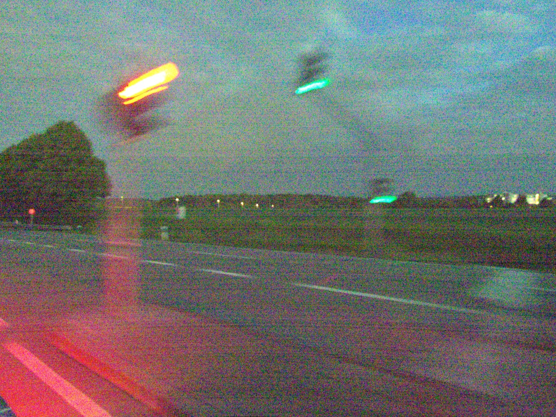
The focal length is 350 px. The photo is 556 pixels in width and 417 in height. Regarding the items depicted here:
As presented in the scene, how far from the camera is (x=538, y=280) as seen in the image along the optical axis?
9.48 metres

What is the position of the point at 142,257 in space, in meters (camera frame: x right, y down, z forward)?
(-4.79, 1.70, 11.97)

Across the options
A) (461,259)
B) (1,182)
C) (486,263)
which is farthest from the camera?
(1,182)

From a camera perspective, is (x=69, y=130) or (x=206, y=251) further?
(x=69, y=130)

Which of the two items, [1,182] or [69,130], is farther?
[1,182]

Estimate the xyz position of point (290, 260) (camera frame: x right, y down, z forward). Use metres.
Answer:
(0.44, 1.84, 12.76)

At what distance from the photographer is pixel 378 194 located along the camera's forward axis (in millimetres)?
15728

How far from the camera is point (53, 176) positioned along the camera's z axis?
3785 cm

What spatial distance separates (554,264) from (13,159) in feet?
205

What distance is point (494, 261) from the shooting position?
15.1 metres

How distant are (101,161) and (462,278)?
43923 millimetres

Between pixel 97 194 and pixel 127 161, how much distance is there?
43880 millimetres

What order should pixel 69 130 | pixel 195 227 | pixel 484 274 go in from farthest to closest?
pixel 69 130, pixel 195 227, pixel 484 274

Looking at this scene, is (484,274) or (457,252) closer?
(484,274)

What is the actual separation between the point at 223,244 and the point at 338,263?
969cm

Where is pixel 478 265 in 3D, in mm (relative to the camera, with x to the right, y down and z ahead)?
(7278, 2037, 13269)

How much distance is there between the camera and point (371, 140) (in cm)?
1567

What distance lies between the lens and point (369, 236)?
15.8 m

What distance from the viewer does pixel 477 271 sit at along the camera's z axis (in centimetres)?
1118

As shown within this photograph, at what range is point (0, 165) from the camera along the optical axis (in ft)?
163

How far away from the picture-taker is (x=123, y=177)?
4.28 m

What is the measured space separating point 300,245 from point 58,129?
122ft

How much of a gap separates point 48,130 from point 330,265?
42558mm
